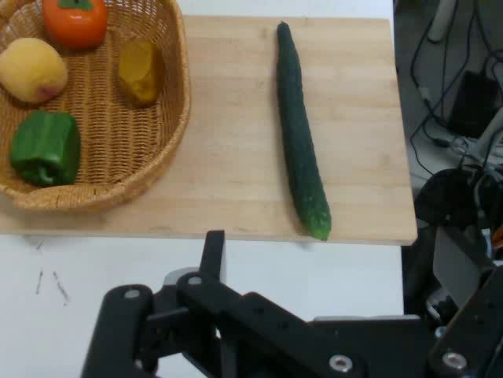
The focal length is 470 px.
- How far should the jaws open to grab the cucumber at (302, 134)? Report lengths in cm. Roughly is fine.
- 4 centimetres
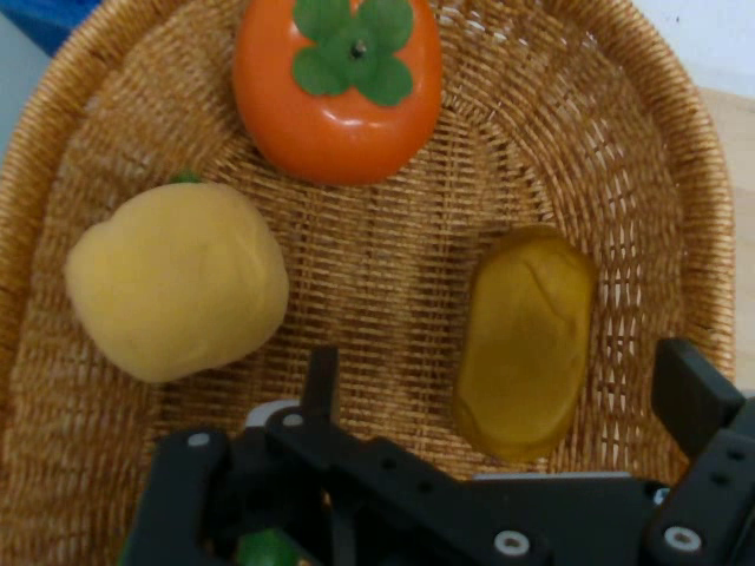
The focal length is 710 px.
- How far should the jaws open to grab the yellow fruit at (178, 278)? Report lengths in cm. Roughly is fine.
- 8 centimetres
